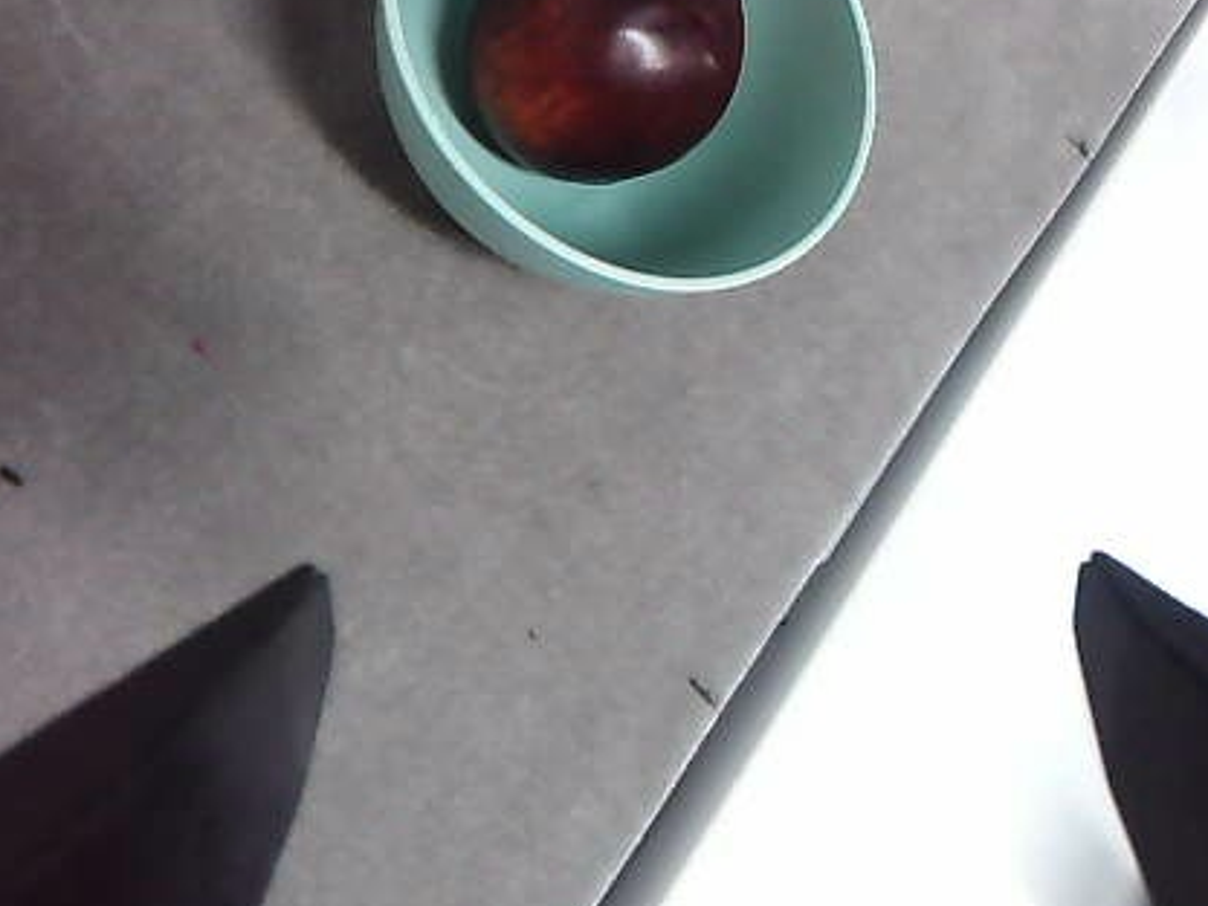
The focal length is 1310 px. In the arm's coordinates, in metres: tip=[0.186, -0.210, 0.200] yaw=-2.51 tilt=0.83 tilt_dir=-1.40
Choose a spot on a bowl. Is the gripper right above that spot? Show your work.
Bowl: at (630, 235)
Spot straight below the gripper: (343, 704)
Error right in the picture: about 0.057 m
Error up in the picture: about 0.112 m
Picture right, in the arm's axes = (cos(yaw), sin(yaw)) = (cos(-2.51), sin(-2.51)) = (-0.807, -0.590)
Picture up, in the arm's axes = (-sin(yaw), cos(yaw)) = (0.590, -0.807)
Move = error right * picture right + error up * picture up = 0.057 * (-0.807, -0.590) + 0.112 * (0.590, -0.807) = (0.020, -0.124) m
Target = tip + move = (0.186, -0.210) + (0.020, -0.124) = (0.206, -0.334) m
Distance to move = sqrt(0.020^2 + (-0.124)^2) = 0.126 m
Lined up (within 0.02 m)? 0.126 >= 0.02, so no
